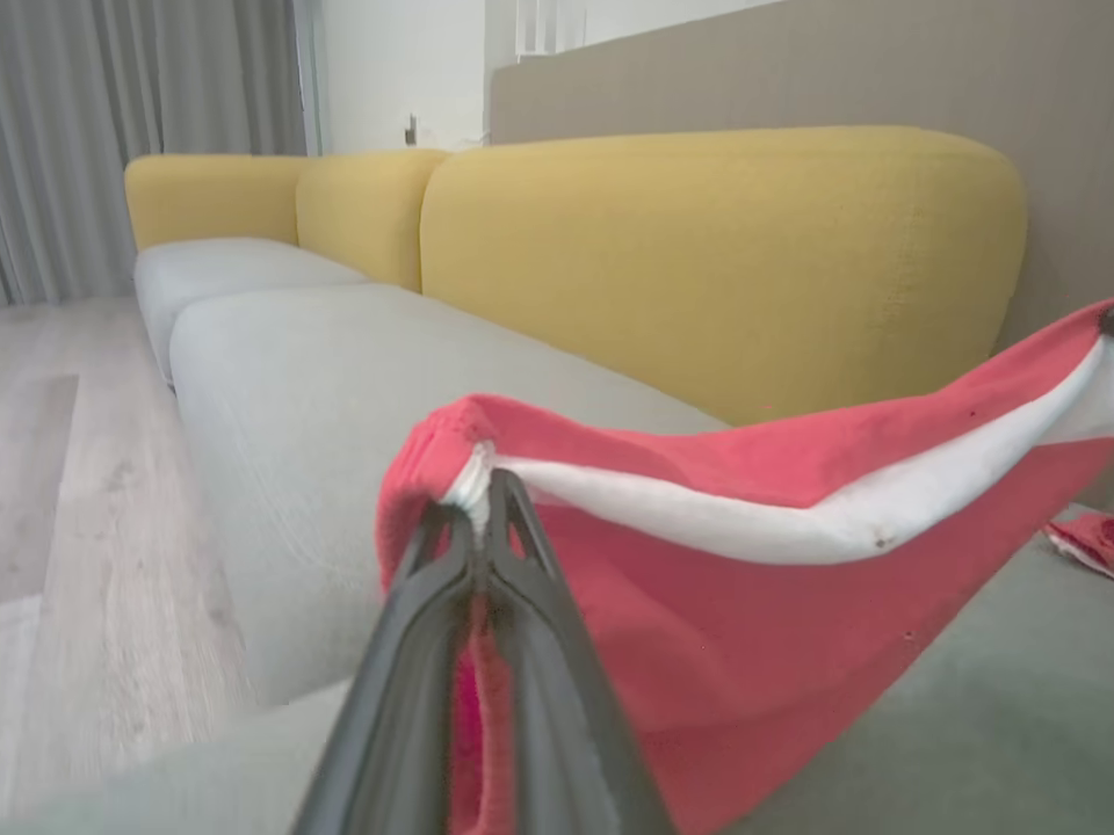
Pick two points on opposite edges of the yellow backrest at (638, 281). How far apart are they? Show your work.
True size ≈ 112.5 cm
Edges: (422, 289), (1018, 267)
Apparent size = √((1018 − 422)² + (289 − 267)²) = 596 px
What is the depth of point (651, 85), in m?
1.14
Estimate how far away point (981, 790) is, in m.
0.22
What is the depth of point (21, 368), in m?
1.86
